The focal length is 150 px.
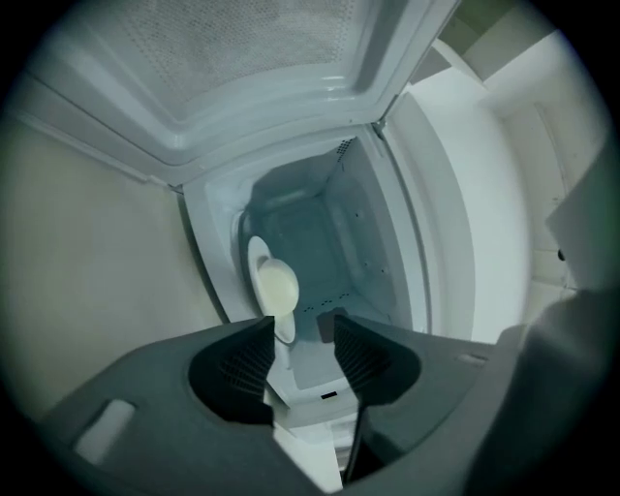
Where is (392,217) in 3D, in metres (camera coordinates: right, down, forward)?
(0.094, -0.031, 0.147)

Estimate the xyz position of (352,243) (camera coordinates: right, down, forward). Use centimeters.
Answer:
(10.6, -0.4, 34.1)

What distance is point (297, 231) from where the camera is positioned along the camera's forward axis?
0.40m

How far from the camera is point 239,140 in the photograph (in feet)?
0.34

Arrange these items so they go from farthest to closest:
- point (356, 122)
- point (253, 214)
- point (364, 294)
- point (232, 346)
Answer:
point (364, 294)
point (253, 214)
point (356, 122)
point (232, 346)

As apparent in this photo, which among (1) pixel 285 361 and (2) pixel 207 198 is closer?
(2) pixel 207 198

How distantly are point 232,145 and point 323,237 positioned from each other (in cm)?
32.9

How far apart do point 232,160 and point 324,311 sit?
34.7cm

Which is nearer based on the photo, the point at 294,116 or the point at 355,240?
the point at 294,116

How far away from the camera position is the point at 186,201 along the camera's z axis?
0.12m

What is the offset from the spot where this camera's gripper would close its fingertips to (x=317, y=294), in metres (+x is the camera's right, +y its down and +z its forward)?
(0.019, 0.087, 0.298)

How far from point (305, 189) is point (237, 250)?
244 millimetres

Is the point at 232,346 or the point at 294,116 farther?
the point at 294,116

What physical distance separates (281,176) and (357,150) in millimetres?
137

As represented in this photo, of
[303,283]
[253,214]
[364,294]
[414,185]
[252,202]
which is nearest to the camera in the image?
[414,185]

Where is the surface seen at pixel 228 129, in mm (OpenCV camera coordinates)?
(-62, -91, 88)

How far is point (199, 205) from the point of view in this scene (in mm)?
128

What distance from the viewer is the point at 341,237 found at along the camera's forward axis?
0.38m

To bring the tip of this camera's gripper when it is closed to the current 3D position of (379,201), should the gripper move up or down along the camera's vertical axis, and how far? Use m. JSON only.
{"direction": "up", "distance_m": 0.106}

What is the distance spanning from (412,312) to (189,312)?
0.25 m

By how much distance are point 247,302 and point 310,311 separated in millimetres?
245

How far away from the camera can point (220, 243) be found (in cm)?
13.5

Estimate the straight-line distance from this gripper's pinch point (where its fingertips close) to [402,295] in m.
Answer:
0.13

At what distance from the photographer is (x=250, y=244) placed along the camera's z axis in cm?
16.6

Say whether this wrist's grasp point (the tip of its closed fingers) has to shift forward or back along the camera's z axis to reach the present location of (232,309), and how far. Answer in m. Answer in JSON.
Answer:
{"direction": "forward", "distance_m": 0.029}

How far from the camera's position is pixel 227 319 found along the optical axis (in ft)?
0.52

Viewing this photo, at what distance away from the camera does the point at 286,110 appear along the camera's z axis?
0.09 m
